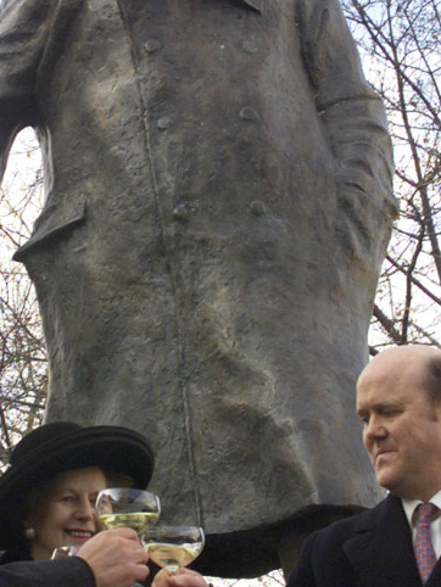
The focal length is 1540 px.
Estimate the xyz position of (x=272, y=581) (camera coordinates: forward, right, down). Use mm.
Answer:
(13406, 451, 2508)

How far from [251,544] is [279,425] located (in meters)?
0.36

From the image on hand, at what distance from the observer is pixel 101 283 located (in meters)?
4.89

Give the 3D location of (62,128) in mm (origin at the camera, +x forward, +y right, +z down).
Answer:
(5124, -525, -549)

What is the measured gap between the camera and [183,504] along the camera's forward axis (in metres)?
4.56

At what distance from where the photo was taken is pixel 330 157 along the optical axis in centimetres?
514

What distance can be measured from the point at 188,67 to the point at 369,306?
978 mm

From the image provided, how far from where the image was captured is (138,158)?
495cm

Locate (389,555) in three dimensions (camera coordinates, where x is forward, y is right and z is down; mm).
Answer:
(3065, 334, 520)

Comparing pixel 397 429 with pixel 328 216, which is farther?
pixel 328 216

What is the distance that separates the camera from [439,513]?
312 cm

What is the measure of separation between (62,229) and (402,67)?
9.73 m

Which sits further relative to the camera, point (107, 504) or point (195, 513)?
point (195, 513)

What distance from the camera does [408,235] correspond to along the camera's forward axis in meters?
14.4

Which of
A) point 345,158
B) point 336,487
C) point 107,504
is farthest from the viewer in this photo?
point 345,158

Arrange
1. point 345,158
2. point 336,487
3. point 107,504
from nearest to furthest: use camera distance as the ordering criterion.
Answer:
point 107,504 < point 336,487 < point 345,158

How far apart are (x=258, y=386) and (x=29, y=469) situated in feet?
4.45

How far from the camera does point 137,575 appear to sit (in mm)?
2708

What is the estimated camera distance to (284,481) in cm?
443

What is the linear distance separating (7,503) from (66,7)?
2262mm

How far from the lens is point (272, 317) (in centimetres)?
470

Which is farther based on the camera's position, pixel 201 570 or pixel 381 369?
pixel 201 570

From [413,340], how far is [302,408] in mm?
9946
